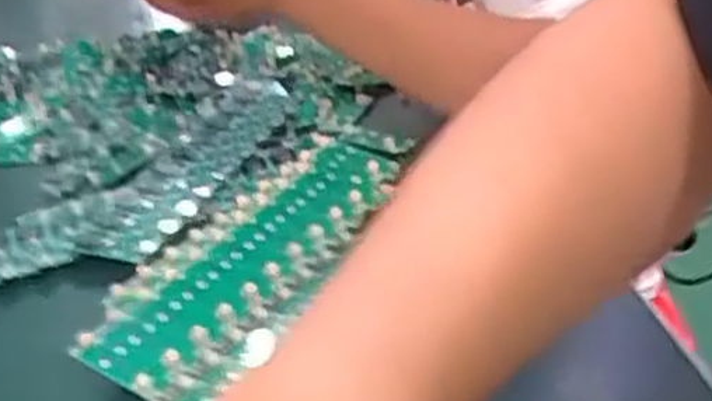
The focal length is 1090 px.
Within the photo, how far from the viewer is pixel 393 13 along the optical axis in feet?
2.075

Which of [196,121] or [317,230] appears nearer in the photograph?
[317,230]

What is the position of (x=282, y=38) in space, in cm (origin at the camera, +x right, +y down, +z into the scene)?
(-5.0, -10.9, 73.7)

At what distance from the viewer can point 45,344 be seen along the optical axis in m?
0.499

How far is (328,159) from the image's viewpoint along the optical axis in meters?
0.602

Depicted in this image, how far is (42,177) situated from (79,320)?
0.162 meters

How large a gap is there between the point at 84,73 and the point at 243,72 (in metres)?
0.113

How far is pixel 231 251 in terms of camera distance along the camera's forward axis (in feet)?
1.742

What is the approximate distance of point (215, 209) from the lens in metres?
0.577

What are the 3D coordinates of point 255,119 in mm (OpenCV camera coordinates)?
(-60, -48, 649)

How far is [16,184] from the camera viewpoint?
2.136ft

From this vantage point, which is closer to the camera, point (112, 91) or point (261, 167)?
point (261, 167)

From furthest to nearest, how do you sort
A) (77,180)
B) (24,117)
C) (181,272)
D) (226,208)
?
(24,117)
(77,180)
(226,208)
(181,272)

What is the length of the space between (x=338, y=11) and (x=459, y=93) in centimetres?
9.7

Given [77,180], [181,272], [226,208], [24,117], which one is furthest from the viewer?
[24,117]

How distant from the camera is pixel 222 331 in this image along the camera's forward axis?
488 millimetres

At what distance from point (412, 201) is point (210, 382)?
16.9 centimetres

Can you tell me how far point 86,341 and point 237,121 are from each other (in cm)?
21.0

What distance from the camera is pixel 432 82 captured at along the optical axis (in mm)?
667

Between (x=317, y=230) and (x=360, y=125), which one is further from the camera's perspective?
(x=360, y=125)

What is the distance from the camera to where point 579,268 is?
0.348 metres

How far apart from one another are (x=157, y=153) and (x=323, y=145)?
0.098 m

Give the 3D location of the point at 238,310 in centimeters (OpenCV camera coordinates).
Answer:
(-5.4, 5.1, 49.9)
